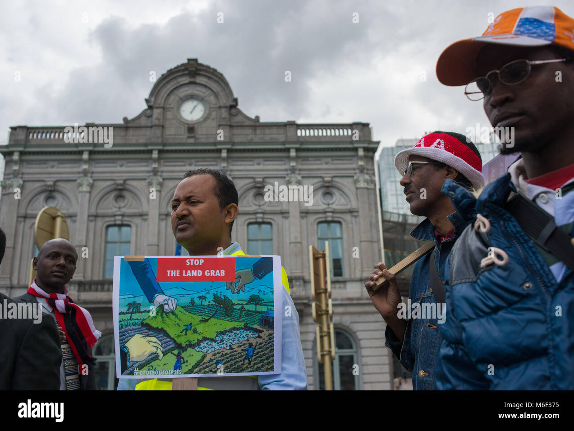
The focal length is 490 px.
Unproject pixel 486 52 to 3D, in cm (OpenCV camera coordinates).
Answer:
(68, -55, 165)

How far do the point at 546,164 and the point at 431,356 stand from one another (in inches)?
41.9

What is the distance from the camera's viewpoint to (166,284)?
206 cm

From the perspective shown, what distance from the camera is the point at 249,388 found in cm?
207

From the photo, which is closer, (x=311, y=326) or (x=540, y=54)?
(x=540, y=54)

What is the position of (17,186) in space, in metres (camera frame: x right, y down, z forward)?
(-11.06, -1.18, 19.94)

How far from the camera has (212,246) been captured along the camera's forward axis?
2.54 m

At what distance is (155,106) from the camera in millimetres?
21550

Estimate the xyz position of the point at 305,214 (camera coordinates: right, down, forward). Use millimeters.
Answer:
(754, -57, 20295)

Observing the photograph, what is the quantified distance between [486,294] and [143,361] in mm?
1362

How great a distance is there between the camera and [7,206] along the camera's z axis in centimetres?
1977

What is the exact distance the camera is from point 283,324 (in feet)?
7.11

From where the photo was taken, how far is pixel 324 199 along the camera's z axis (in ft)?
67.8

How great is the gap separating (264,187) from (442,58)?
18768 mm

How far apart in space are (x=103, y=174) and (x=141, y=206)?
85.6 inches

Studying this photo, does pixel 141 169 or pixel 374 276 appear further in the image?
pixel 141 169

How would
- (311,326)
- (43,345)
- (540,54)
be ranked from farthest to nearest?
(311,326) > (43,345) > (540,54)

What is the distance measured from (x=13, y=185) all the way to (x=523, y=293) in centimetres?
2216

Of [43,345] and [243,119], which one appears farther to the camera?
[243,119]

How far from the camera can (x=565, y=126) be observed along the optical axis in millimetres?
1499

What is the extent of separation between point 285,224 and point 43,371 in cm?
1739

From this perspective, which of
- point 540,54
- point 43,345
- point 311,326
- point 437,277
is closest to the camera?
point 540,54

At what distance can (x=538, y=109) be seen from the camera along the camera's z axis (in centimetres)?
147
